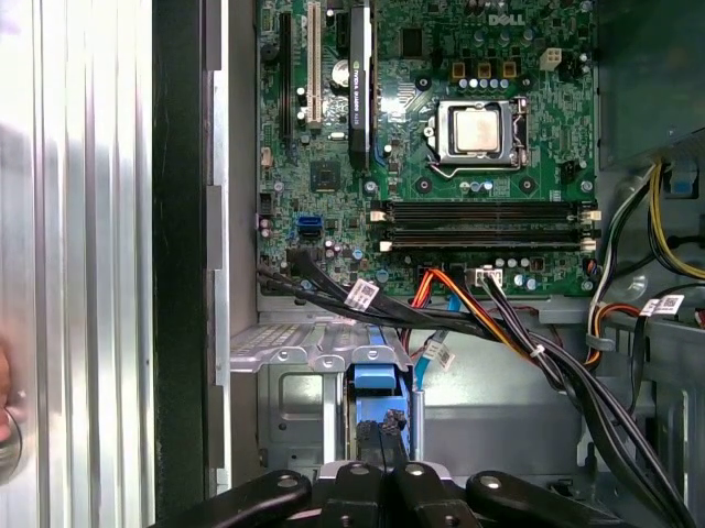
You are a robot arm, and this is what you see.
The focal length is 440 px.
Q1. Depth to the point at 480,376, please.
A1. 33.3 centimetres

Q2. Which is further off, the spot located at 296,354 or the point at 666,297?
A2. the point at 666,297

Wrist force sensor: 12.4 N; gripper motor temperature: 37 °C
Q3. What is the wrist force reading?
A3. The wrist force reading is 12.4 N.

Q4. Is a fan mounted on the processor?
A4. No, the processor is uncovered.

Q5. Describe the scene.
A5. An open computer case shows a green Dell motherboard with an exposed processor, memory slots and an NVIDIA card. Bundles of black, orange and yellow cables run across the case near a metal bracket with blue parts. A black gripper reaches in from the bottom edge, and a ridged metallic surface is on the left.

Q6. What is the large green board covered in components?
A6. Motherboard

